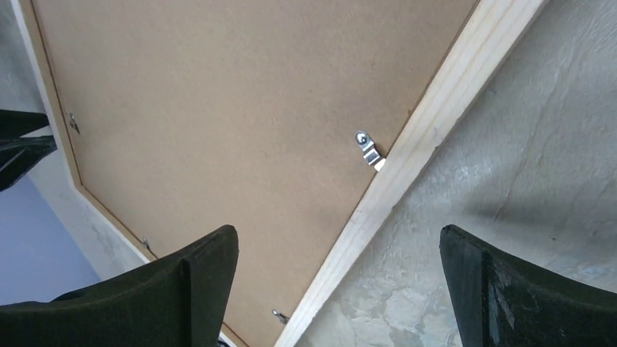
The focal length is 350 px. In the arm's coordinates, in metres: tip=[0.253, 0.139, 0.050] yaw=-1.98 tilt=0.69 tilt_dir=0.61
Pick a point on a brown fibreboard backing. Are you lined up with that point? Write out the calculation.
Brown fibreboard backing: at (220, 93)
Going straight down, the gripper lands at: (381, 194)
Error right in the picture: about -0.113 m
Error up in the picture: about 0.034 m
Picture right, in the arm's axes = (cos(yaw), sin(yaw)) = (cos(-1.98), sin(-1.98)) = (-0.398, -0.917)
Picture up, in the arm's axes = (-sin(yaw), cos(yaw)) = (0.917, -0.398)
Move = error right * picture right + error up * picture up = -0.113 * (-0.398, -0.917) + 0.034 * (0.917, -0.398) = (0.076, 0.090) m
Target = tip + move = (0.253, 0.139) + (0.076, 0.090) = (0.329, 0.229) m
Distance to move = sqrt(0.076^2 + 0.090^2) = 0.118 m
Lined up (within 0.02 m)? 0.118 >= 0.02, so no
